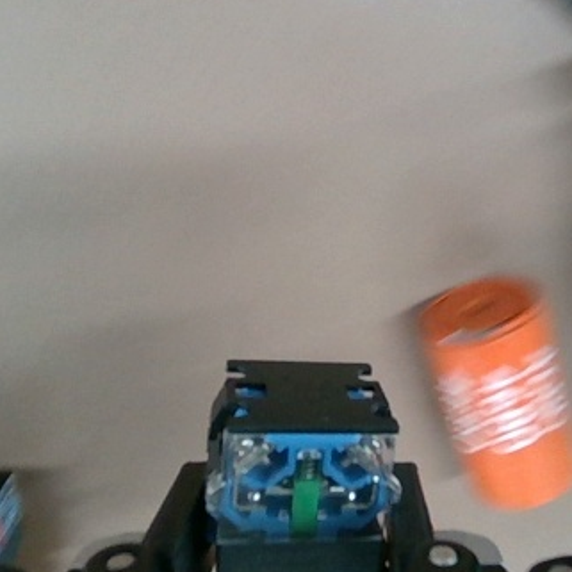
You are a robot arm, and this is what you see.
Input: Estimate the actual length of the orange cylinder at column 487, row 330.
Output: About 8.8 cm, I think.
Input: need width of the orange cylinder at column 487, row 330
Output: That'd be about 4.6 cm.
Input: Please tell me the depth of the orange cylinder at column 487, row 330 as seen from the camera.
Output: Looks like 24.4 cm.
